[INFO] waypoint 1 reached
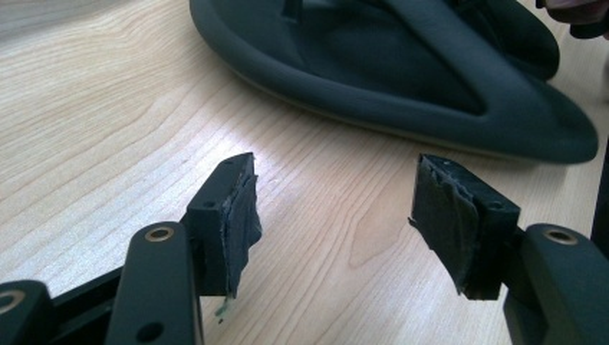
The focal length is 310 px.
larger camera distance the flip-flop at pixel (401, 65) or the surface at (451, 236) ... The flip-flop at pixel (401, 65).
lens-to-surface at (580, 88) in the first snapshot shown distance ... 309 mm.
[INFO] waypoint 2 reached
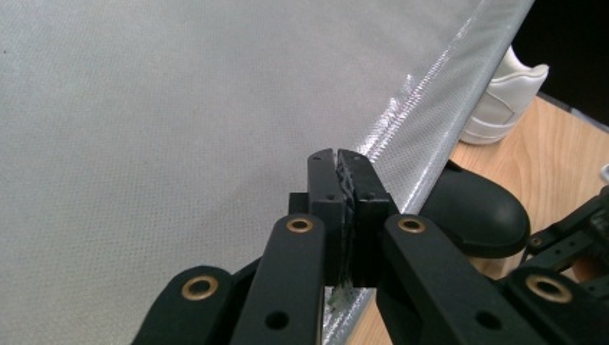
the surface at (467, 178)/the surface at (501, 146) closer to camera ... The surface at (467, 178).
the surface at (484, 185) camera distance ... 302 mm.
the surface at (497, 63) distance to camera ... 159 mm.
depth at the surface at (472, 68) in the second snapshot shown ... 153 mm.
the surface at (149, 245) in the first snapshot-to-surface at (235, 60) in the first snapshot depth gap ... 99 mm.
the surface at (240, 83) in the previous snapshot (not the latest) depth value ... 182 mm.
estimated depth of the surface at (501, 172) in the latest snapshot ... 377 mm.
